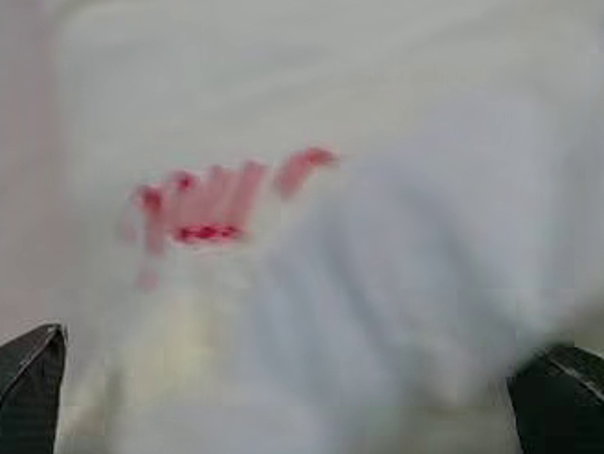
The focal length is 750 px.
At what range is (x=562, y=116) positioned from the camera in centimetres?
9.6

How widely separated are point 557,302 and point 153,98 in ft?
0.347

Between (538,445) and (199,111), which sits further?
(199,111)

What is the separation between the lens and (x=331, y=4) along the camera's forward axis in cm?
16.4

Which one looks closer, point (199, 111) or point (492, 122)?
point (492, 122)

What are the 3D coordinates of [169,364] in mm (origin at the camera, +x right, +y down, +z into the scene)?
(-20, 21, 111)

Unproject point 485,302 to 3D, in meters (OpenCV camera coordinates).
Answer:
(0.022, 0.009, 0.092)

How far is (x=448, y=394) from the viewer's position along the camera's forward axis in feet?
0.310

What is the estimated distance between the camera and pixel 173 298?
0.126m

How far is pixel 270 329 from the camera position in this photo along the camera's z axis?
10.1cm

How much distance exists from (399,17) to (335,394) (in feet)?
0.286

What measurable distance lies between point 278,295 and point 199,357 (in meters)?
0.016

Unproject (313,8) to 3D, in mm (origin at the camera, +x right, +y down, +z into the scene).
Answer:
(2, -48, 166)

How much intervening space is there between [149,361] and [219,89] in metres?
0.070

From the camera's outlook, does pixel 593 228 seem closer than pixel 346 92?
Yes

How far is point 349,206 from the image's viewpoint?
10.0cm

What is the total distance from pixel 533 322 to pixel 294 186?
1.87 inches

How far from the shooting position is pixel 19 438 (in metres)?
0.084

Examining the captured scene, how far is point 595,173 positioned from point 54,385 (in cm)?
7.2

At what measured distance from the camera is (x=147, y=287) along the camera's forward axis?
13.3 cm

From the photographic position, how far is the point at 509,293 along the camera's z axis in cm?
9.2
